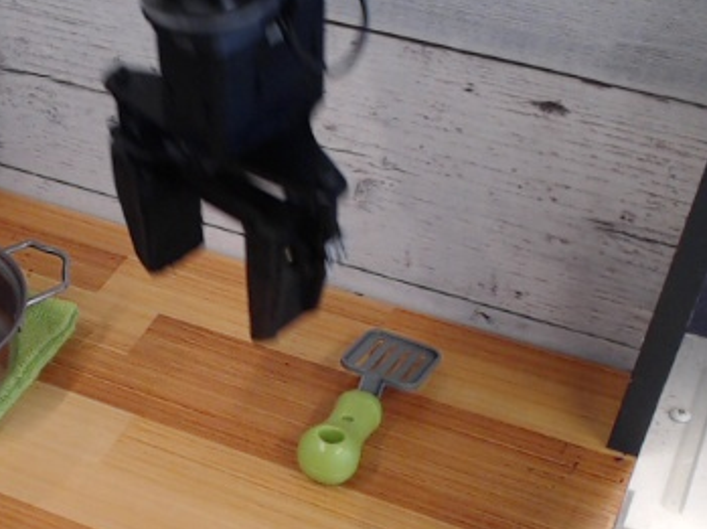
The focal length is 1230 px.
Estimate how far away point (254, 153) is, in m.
0.378
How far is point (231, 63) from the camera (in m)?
0.358
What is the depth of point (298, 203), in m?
0.376
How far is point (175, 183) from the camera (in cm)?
41.6
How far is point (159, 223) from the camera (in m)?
0.434
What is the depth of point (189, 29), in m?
0.345
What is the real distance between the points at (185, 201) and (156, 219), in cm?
1.4
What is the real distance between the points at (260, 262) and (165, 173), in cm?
5.5
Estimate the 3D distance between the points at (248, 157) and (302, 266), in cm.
3.8
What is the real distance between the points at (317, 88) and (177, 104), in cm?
4.7
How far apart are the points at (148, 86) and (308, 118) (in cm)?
5.7
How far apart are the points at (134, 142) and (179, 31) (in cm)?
7.0
